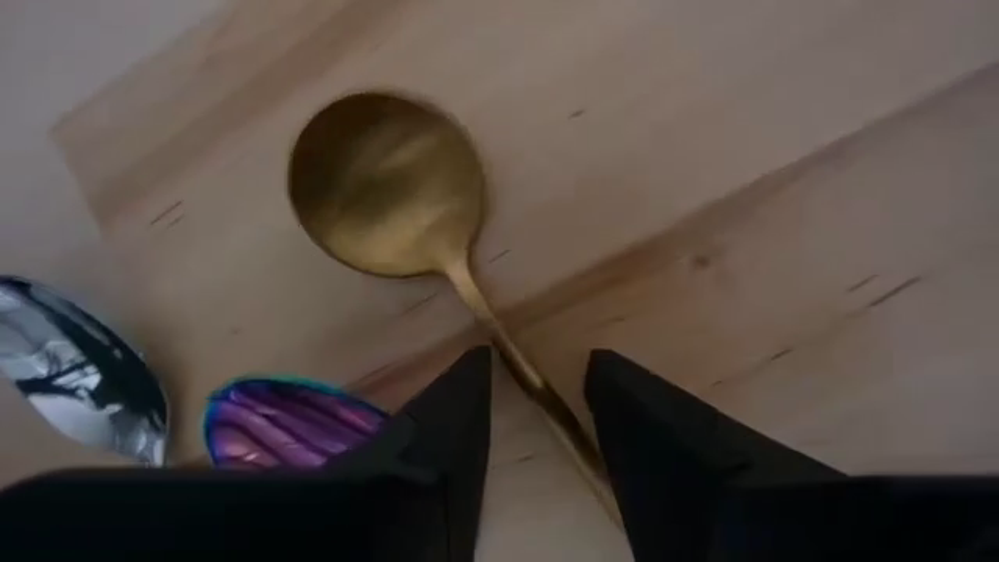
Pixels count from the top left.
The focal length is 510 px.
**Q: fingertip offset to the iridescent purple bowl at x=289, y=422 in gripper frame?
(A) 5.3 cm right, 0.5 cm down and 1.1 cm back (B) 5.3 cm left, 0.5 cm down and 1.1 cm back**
B

